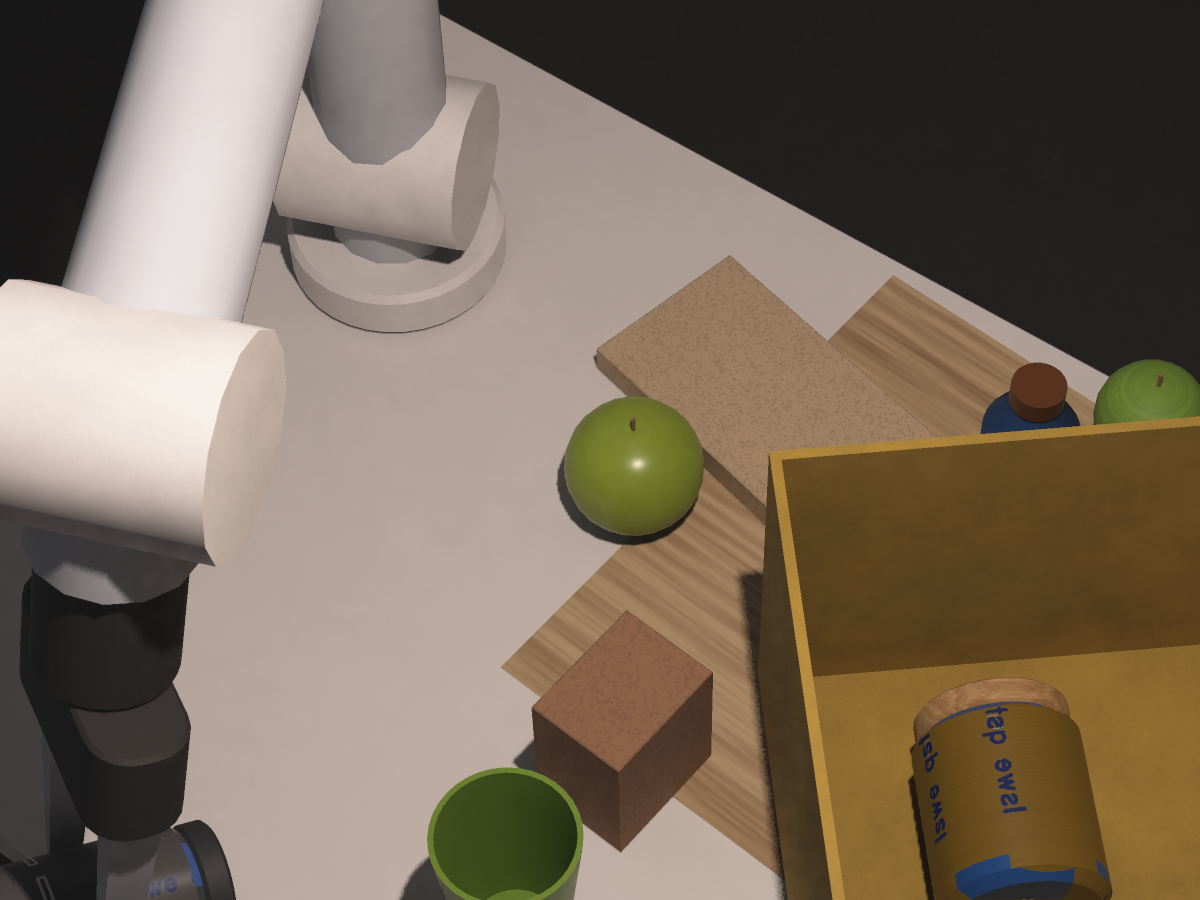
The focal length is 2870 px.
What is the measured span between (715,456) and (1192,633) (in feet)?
0.935

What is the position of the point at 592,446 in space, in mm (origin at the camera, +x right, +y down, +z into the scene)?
(-4, -2, 1595)

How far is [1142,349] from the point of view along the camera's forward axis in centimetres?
272.0

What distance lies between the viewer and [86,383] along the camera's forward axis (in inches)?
44.87

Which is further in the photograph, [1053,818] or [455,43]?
[455,43]

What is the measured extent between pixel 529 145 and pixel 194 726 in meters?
0.450

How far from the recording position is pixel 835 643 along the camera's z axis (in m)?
1.554

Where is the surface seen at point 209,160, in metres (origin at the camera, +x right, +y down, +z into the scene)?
(-0.164, -0.122, 1.209)

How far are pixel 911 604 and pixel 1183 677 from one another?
16.8cm

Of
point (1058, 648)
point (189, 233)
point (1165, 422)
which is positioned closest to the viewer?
point (189, 233)

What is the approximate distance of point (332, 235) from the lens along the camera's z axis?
172.5cm

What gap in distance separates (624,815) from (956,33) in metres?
1.619

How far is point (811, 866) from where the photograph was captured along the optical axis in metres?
1.358

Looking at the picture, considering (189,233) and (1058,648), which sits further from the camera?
(1058,648)

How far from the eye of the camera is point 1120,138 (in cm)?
286.7

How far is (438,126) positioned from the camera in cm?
163.1

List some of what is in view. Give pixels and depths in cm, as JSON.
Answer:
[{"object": "jar", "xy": [1007, 795], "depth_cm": 144.0}]

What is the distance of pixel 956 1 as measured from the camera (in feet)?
9.765
